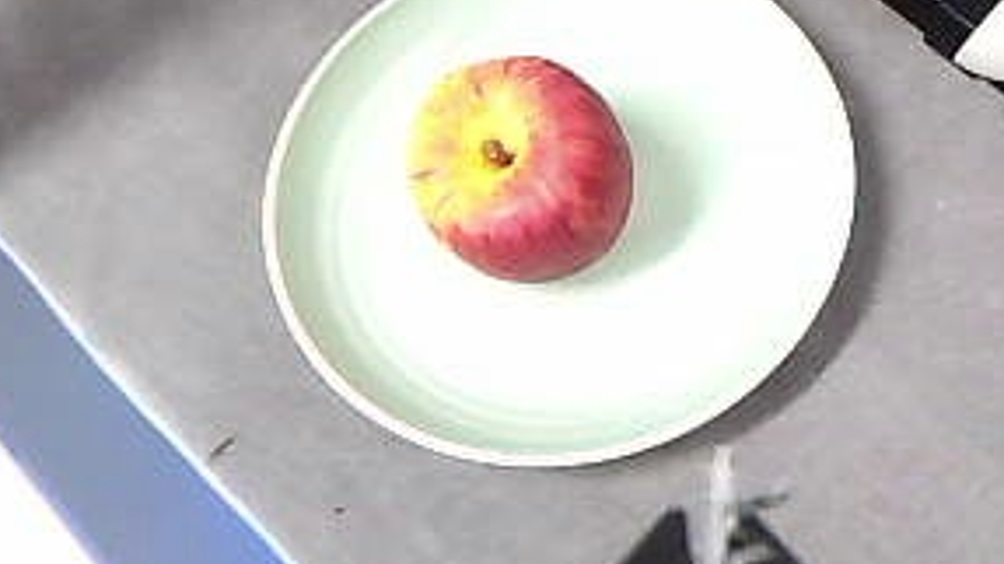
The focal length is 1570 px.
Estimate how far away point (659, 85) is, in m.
0.562
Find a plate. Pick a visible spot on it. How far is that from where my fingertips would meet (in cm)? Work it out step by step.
Where the fingertips would meet: pixel (712, 552), depth ≈ 13.4 cm
Plate: pixel (596, 366), depth ≈ 51.8 cm
Forward = object depth - fingertip depth = 51.8 - 13.4 = 38.4 cm
Right of the fingertips ≈ -3.8 cm
Down from the fingertips ≈ 1.3 cm
Distance = sqrt(forward^2 + right^2 + down^2) = sqrt(38.4^2 + (-3.8)^2 + 1.3^2) = 38.6 cm
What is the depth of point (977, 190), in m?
0.542
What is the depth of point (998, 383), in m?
0.513
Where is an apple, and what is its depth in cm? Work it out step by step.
Pixel: (519, 155)
Opposite edges: (521, 57), (521, 278)
Size in the image = 278 - 57 = 221 px
Physical size ≈ 7.0 cm
Depth = focal length * physical size / size in the image = 1570 * 7.0 / 221 = 49.7 cm
